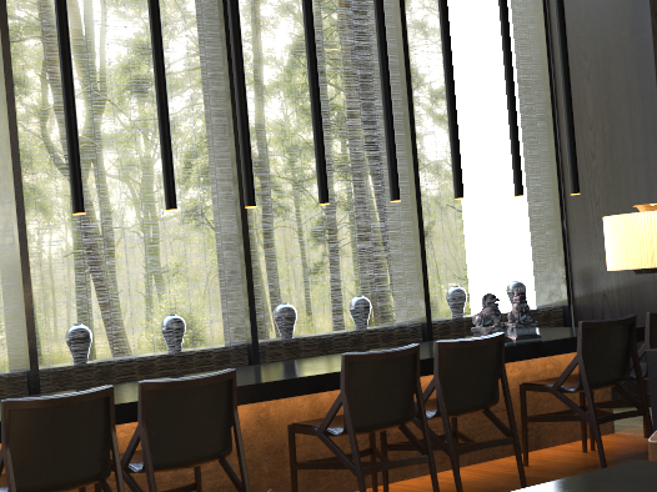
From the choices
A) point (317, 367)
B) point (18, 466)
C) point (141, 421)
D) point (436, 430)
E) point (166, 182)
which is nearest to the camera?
point (18, 466)

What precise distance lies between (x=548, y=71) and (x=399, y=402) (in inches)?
176

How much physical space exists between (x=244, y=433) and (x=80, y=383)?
1328 millimetres

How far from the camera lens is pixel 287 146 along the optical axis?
2328 centimetres

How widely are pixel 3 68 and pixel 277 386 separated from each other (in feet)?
8.19

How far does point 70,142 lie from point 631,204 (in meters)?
4.74

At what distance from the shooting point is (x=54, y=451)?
4.22 m

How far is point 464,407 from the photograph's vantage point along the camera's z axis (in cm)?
553

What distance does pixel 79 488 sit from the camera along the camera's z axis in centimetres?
472

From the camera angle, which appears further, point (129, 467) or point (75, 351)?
point (75, 351)

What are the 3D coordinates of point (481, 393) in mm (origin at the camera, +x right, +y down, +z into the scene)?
(772, 749, 5597)

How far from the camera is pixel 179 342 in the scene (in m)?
6.84

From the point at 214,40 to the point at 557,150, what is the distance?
3.12 meters

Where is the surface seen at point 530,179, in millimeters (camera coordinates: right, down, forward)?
(1643, -541, 9135)

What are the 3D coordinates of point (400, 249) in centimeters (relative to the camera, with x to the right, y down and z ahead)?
(51, 3, 796)

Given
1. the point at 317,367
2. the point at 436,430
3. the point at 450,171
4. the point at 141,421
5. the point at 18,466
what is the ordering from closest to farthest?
the point at 18,466 < the point at 141,421 < the point at 317,367 < the point at 436,430 < the point at 450,171

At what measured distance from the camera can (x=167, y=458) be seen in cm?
453

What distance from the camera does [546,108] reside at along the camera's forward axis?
8963mm

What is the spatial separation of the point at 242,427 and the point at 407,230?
289cm

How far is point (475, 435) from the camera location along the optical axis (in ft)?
21.5

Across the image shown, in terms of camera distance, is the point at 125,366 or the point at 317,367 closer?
the point at 317,367

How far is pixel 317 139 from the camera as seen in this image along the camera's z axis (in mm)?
6054
